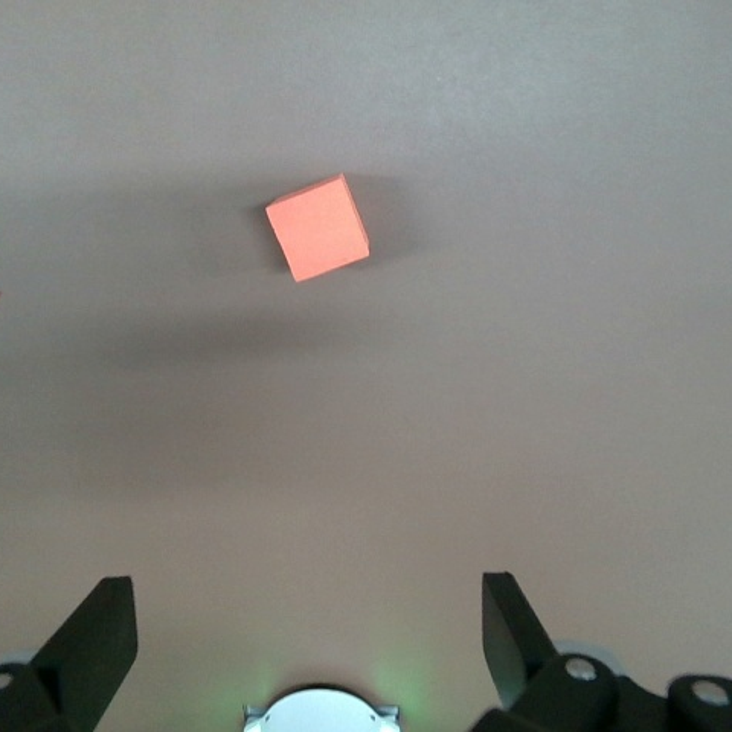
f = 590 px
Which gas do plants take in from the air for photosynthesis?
Carbon dioxide
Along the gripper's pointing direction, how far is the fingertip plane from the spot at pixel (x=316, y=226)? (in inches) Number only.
11.7
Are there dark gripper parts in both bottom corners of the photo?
Yes, dark gripper parts can be seen in both bottom corners.
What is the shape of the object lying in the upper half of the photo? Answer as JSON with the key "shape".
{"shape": "cube"}
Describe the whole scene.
A salmon-orange block sits on a plain greyish surface, with soft shadows around it. Black gripper fingers reach in from the bottom corners, and a rounded white part is visible between them at the bottom edge. A faint green glow falls on the surface near that white part.
